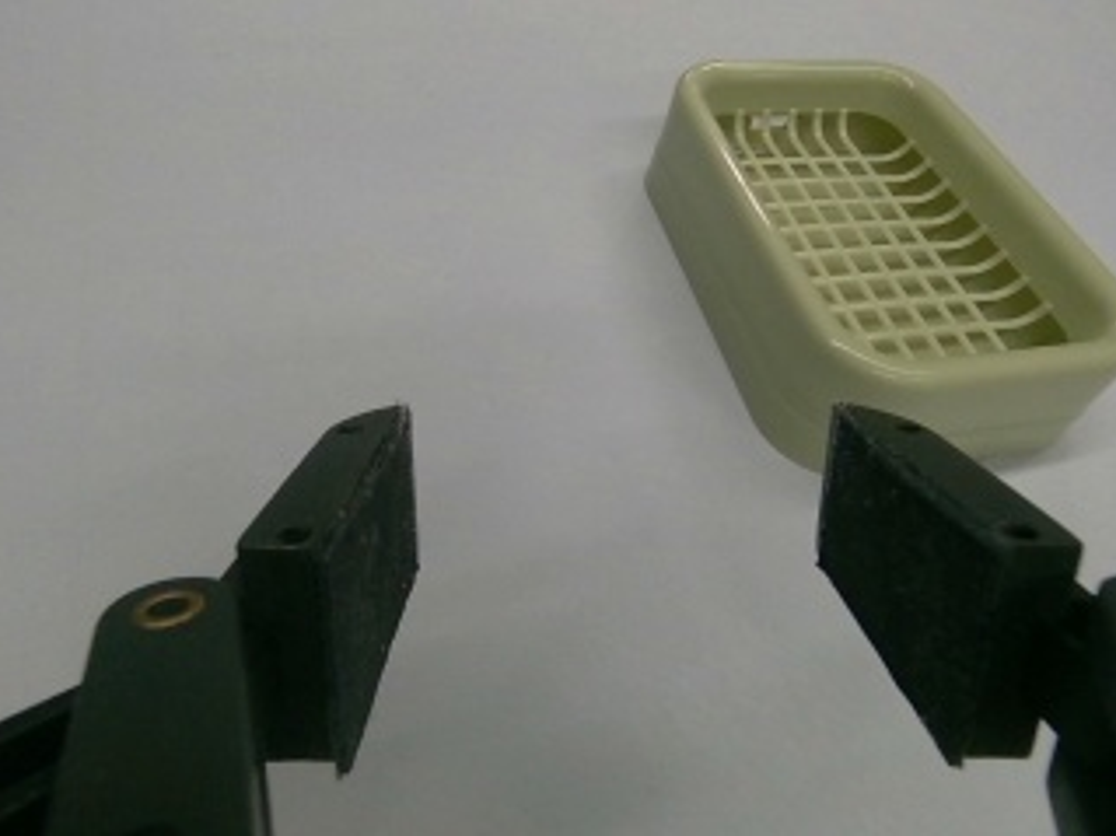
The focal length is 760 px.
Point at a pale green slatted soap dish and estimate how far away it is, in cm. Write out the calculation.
Pixel: (904, 292)
Edges: (683, 77), (1027, 450)
Size in pixels = √((1027 − 683)² + (450 − 77)²) = 507 px
Physical size ≈ 12.9 cm
Distance = focal length × physical size / size in pixels = 760 × 12.9 / 507 = 19.3 cm
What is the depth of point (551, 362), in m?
0.182
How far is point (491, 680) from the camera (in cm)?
13.6
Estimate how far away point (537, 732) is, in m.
0.131
